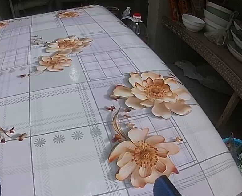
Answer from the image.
distance from camera to the flowered tablecloth at pixel (59, 110) ... 26 cm
the spot at (201, 27) depth (from camera) ... 87 cm
the spot at (194, 44) distance to camera ... 85 cm
farther from camera (the spot at (179, 157) vs the spot at (197, 14)) ... the spot at (197, 14)
the spot at (235, 86) z-depth ... 65 cm
